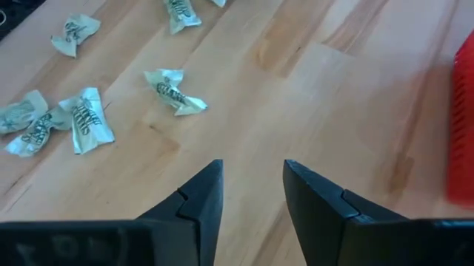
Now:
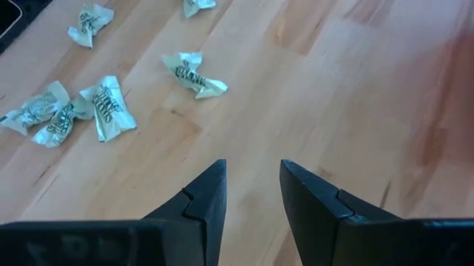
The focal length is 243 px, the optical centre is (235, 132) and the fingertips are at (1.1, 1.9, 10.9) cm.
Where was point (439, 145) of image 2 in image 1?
[405, 173]
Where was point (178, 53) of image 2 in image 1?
[160, 69]
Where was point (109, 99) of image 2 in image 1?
[88, 111]
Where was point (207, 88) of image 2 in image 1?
[187, 106]
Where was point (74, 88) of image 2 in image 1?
[53, 98]
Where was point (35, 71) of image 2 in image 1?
[15, 78]
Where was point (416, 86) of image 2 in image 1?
[388, 114]
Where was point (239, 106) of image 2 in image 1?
[217, 124]
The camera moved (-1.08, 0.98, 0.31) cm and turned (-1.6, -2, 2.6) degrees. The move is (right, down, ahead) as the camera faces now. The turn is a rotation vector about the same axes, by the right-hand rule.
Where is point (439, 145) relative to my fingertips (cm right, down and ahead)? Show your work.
Same point in image 1: (405, 173)
Lens distortion: small
Corrected for the turn = (405, 173) rotated by (1.6, 2, -2.6) degrees = (419, 159)
Parallax in x = 419 - 439 = -20 px
Pixels from centre = 419 - 235 = 184 px
Depth = (focal length · move right - pixels from centre · move ahead) / parallax = (243 · (-1.08) - 184 · 0.31) / (-20) = (-262.44 - 57.04) / (-20) = -319.48 / (-20) = 16.0 cm
Right of the camera ≈ 13.7 cm
Down from the camera ≈ 0.9 cm
Offset = (right, down, depth) - fingertips = (13.7, 0.9, 16.0) - (1.1, 1.9, 10.9) = (12.6, -1.0, 5.1) cm
Would the fingertips close on that exact spot? no
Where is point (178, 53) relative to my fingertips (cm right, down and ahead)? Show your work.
Same point in image 1: (160, 69)
Lens distortion: small
Corrected for the turn = (160, 69) rotated by (1.6, 2, -2.6) degrees = (166, 66)
Parallax in y = 66 - 53 = 13 px
Pixels from centre = 66 - 132 = -66 px
Depth = (focal length · move down - pixels from centre · move ahead) / parallax = (243 · 0.98 - (-66) · 0.31) / 13 = (238.14 - (-20.46)) / 13 = 258.6 / 13 = 19.9 cm
Right of the camera = (x - centre x) · depth / focal length = (178 - 235) · 19.9 / 243 = -4.7 cm
Down from the camera = (y - centre y) · depth / focal length = (53 - 132) · 19.9 / 243 = -6.5 cm
Offset = (right, down, depth) - fingertips = (-4.7, -6.5, 19.9) - (1.1, 1.9, 10.9) = (-5.8, -8.4, 9.0) cm
Would the fingertips close on that exact spot? no
